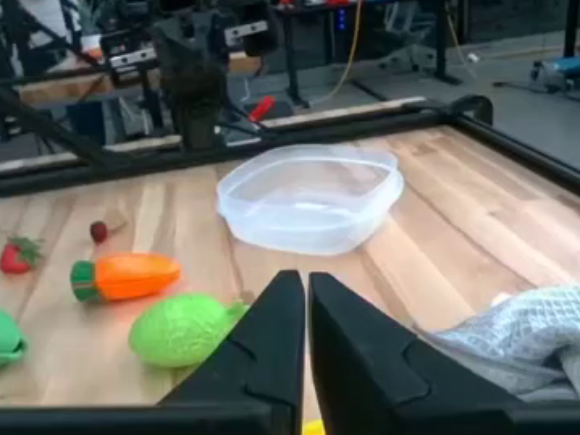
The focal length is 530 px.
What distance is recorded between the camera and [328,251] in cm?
46.8

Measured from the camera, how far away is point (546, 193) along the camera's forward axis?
1.790ft

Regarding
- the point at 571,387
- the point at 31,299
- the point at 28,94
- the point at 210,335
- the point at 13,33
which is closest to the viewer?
the point at 571,387

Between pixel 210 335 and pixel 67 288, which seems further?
pixel 67 288

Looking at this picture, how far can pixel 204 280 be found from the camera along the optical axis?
46.0cm

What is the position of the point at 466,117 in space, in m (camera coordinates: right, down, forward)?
(0.251, -0.143, 0.757)

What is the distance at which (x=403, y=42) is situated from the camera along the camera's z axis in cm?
473.6

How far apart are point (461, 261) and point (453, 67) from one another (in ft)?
15.851

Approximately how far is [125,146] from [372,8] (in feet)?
13.284

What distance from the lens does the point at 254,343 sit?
0.238 ft

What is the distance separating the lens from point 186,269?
1.587 ft

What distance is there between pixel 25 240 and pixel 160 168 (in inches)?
9.94

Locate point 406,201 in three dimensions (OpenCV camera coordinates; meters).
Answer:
(0.123, -0.017, 0.564)

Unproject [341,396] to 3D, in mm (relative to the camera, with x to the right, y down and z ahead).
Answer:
(8, 28, 84)

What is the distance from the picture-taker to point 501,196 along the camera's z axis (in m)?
0.549

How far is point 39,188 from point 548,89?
13.053 ft

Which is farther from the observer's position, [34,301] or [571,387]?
[34,301]

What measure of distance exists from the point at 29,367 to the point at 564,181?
20.72 inches

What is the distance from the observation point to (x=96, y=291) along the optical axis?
1.421 ft

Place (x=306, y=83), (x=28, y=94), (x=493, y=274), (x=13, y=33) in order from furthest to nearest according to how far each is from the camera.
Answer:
(x=306, y=83), (x=13, y=33), (x=28, y=94), (x=493, y=274)

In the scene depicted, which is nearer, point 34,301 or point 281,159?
point 34,301

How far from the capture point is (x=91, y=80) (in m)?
1.629

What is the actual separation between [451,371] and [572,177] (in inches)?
21.71
